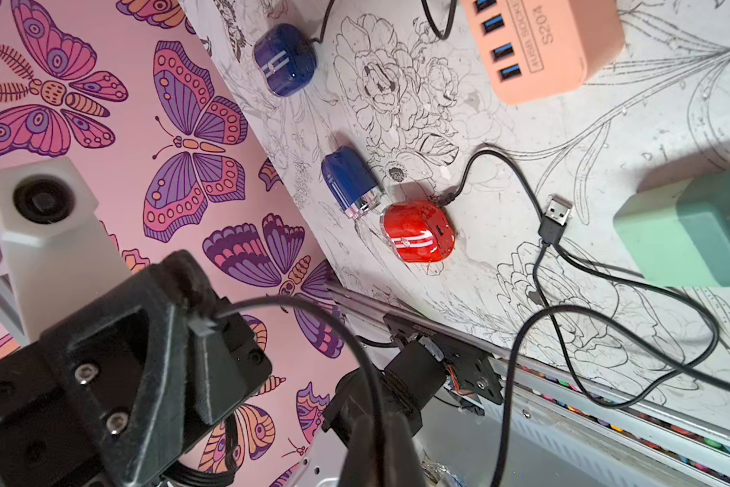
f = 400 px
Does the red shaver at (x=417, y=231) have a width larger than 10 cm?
no
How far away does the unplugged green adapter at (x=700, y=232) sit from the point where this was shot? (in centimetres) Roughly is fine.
roughly 16 cm
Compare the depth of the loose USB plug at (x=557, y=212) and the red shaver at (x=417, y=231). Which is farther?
the red shaver
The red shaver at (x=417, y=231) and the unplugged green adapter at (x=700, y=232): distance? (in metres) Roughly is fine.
roughly 0.20 m
